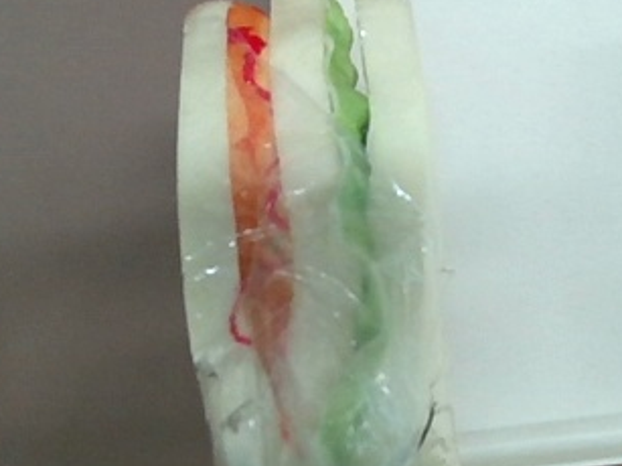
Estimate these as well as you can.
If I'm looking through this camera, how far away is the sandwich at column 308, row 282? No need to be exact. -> 139 millimetres.
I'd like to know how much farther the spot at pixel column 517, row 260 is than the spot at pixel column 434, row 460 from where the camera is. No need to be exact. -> 179 millimetres.
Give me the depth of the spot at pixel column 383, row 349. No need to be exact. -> 139 millimetres.
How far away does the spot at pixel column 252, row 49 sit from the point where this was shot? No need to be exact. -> 159 millimetres.
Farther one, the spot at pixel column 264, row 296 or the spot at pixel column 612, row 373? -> The spot at pixel column 612, row 373.
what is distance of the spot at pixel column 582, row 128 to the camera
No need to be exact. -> 314 millimetres.
